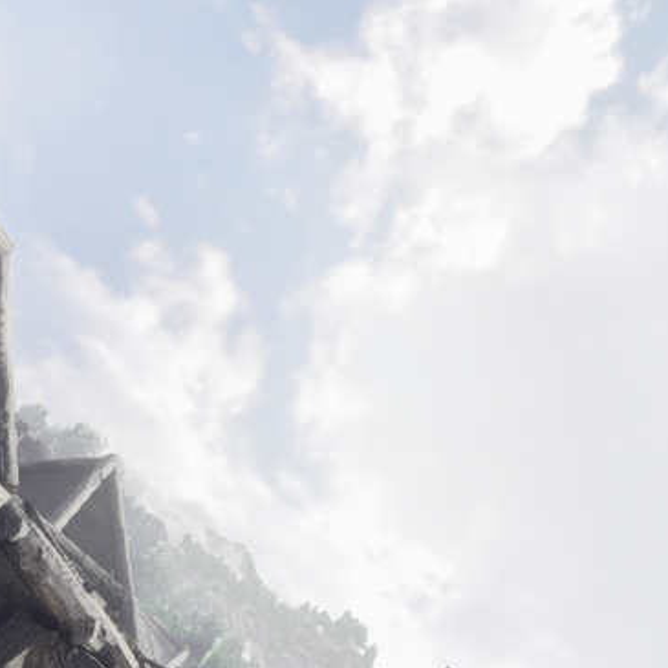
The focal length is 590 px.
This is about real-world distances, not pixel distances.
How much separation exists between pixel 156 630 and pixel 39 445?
1156cm

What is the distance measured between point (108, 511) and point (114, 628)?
942 cm

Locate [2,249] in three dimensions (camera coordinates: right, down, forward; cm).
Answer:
(-631, -184, 1274)

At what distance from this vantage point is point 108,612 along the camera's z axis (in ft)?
38.9

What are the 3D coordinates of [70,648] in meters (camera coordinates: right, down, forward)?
(-3.33, 4.06, 9.19)

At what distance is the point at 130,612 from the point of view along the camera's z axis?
17.7 meters

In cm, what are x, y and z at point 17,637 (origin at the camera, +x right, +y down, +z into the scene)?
(-538, 522, 1241)

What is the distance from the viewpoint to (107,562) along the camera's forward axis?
18.7m

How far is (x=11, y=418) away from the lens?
35.4 feet

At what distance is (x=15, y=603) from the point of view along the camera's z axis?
1161cm

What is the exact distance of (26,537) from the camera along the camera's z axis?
32.7 ft

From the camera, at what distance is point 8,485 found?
33.2 feet

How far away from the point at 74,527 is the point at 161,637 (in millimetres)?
17125

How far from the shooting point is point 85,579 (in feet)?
40.1

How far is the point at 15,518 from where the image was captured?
9899mm

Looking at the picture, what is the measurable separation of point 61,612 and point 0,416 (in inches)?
128
